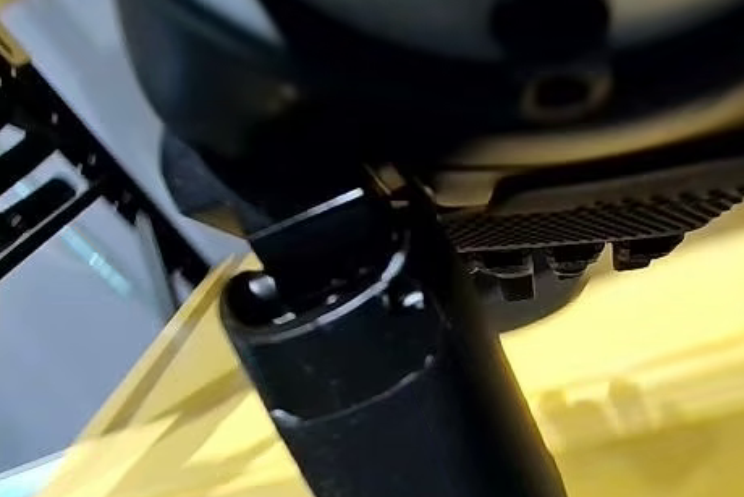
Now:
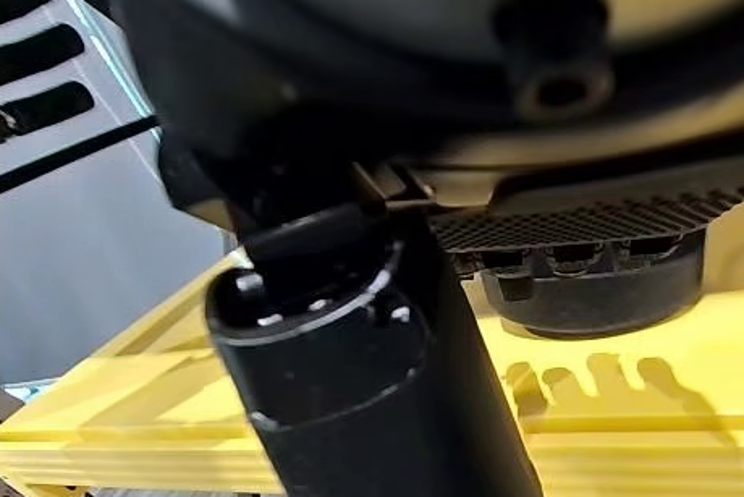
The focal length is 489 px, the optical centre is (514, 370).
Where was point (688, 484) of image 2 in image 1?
[594, 433]
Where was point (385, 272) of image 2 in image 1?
moved
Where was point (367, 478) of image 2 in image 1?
on the gripper
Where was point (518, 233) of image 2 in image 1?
on the gripper
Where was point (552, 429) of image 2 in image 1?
hidden
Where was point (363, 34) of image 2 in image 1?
on the gripper
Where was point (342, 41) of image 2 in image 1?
on the gripper
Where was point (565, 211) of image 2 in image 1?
on the gripper
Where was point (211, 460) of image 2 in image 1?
out of view
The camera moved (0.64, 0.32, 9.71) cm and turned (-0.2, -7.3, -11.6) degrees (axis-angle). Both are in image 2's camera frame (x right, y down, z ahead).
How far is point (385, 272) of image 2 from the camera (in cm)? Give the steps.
Match in image 1: it moved, so can't triangulate
Depth by eye ≈ 6.2 cm
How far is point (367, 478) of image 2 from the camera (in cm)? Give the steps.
Match in image 1: it moves with the camera, so can't triangulate
Depth by eye ≈ 6.9 cm
